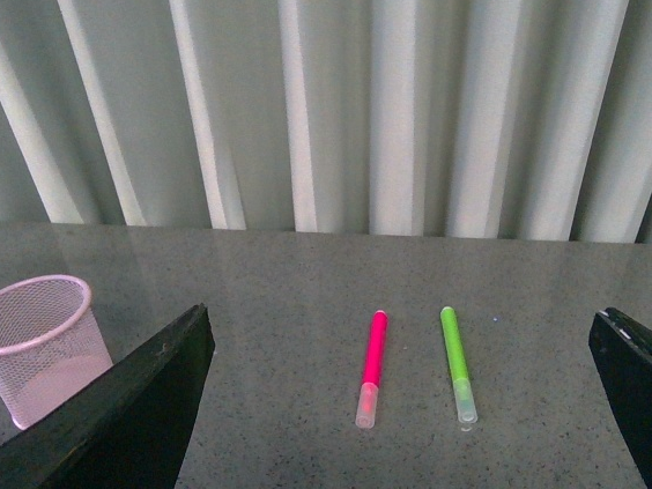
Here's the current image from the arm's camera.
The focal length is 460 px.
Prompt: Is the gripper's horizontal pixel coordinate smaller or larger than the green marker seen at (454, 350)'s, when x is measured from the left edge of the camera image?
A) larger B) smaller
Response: B

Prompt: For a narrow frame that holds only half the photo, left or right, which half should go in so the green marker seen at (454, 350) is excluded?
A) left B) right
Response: A

